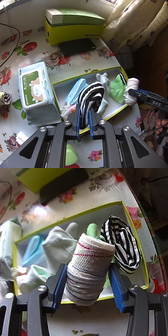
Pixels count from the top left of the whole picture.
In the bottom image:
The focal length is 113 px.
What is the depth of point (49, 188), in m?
0.31
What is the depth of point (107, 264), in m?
0.11
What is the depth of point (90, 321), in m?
0.17
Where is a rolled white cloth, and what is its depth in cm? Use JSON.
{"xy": [89, 268], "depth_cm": 10.1}
